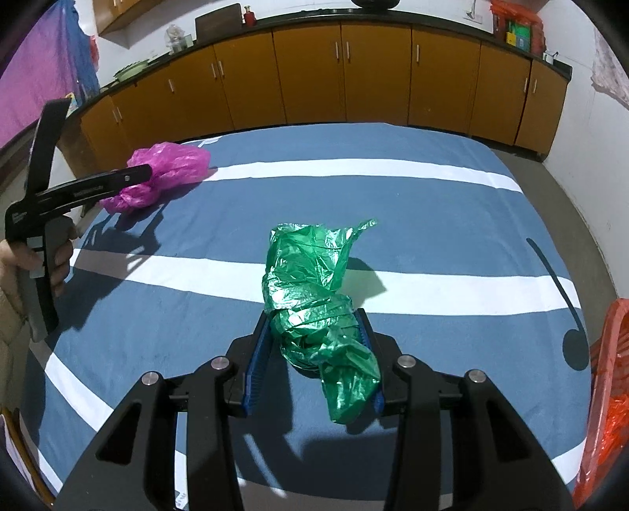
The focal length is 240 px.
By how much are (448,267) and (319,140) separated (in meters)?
0.208

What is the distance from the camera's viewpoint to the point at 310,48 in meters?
0.954

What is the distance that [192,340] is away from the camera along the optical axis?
0.128 meters

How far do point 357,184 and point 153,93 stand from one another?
74.67 inches

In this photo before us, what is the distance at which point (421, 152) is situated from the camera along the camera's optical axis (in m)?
0.231

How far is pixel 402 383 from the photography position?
0.219 ft

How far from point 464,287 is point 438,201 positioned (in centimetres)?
8.3

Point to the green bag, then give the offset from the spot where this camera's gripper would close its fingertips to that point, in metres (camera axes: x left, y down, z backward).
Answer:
[315, 307], offset (0.001, -0.016, 0.032)

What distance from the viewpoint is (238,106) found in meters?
1.281

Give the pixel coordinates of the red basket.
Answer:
(606,393)

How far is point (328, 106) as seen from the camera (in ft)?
4.062

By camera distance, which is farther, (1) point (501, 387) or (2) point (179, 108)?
(2) point (179, 108)

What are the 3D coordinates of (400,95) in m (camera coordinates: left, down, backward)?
(-0.489, -0.914, -1.094)

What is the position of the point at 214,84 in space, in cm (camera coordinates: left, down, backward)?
(62.8, -108.3, -115.0)

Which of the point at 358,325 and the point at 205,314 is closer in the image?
the point at 358,325

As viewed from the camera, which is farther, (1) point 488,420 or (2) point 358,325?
(2) point 358,325

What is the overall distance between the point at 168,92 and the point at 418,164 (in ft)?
5.950

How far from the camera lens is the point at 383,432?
3.48 inches

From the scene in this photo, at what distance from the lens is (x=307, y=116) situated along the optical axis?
1307 mm
